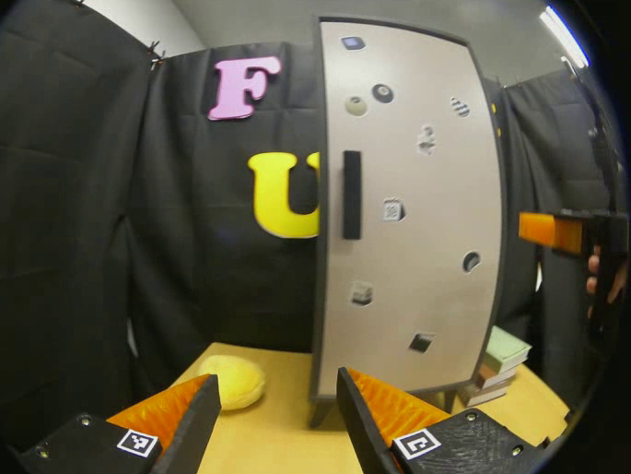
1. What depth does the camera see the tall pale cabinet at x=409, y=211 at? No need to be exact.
50 cm
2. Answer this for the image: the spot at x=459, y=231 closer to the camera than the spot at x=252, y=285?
Yes
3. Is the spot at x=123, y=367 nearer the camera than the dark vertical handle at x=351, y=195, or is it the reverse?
The dark vertical handle at x=351, y=195
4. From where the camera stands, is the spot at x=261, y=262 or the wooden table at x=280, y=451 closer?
The wooden table at x=280, y=451
